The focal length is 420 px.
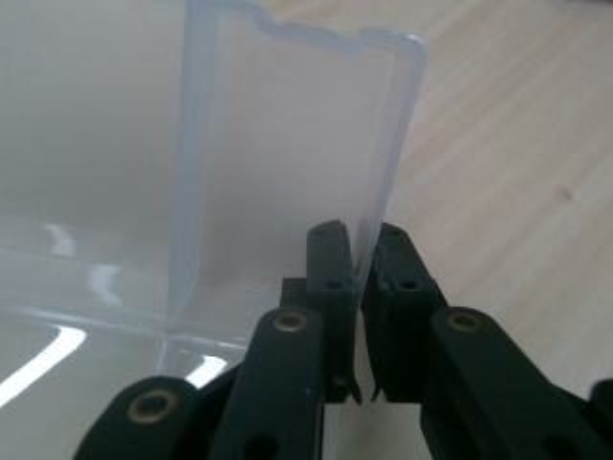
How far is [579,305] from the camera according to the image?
0.415 ft

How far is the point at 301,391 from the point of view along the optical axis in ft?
0.182

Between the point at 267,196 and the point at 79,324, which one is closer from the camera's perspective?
the point at 79,324

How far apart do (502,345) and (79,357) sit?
0.330 feet

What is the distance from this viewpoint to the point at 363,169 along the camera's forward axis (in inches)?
5.01

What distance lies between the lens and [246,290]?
0.356ft

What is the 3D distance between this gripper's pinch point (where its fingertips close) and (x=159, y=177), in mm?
56

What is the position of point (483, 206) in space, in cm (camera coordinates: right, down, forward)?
(5.8, -0.8, 13.6)

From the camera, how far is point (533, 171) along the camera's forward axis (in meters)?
0.143

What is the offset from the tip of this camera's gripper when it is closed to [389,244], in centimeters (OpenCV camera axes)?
(0.7, -0.4, -2.2)

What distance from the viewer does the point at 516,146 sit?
0.146m

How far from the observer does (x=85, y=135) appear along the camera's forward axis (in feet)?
0.428

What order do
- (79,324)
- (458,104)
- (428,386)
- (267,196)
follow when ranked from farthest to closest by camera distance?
1. (458,104)
2. (267,196)
3. (79,324)
4. (428,386)

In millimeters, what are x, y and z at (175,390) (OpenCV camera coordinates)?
(-19, 23, 59)

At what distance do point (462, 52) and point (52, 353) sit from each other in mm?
170

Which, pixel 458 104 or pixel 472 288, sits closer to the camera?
pixel 472 288

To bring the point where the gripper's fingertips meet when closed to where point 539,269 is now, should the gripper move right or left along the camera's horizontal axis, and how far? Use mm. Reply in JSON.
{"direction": "right", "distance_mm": 62}

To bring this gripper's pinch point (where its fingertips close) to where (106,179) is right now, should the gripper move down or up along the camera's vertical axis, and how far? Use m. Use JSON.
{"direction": "up", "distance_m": 0.021}

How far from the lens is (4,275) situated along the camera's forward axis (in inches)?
4.02

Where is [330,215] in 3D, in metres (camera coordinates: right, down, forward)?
(0.007, -0.004, 0.119)

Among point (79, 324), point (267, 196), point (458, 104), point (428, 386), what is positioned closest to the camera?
point (428, 386)

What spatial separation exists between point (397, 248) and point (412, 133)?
0.063 m

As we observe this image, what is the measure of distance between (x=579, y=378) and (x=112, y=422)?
12.4 cm

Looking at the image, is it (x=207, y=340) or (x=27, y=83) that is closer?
(x=207, y=340)

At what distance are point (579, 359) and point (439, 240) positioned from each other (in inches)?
2.08

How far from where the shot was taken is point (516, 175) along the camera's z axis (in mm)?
142

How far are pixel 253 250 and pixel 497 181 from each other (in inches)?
3.40
